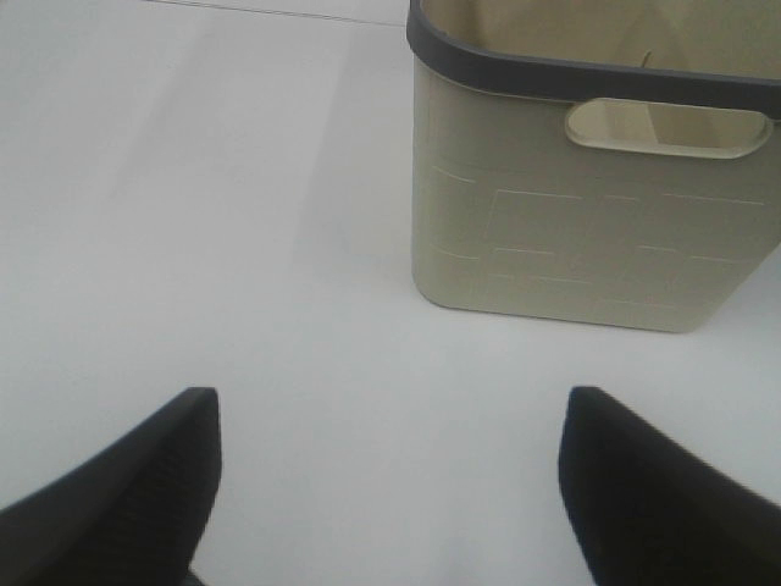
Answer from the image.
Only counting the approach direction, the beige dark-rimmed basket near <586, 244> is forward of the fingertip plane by 230 mm.
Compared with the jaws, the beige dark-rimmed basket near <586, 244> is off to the right.
